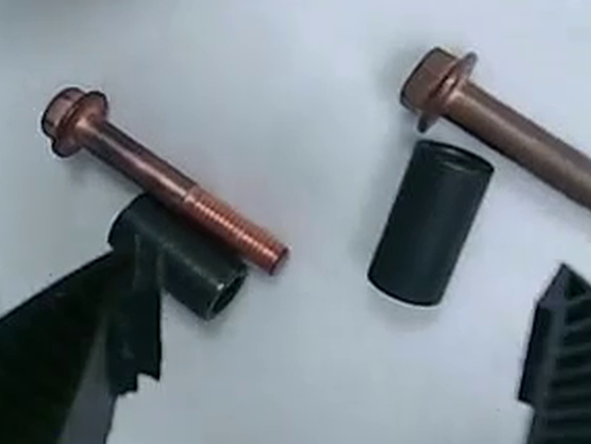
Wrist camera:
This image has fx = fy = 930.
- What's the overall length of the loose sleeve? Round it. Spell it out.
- Four centimetres.
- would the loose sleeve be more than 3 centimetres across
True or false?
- False.
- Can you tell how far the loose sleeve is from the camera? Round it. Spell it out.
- Twenty centimetres.
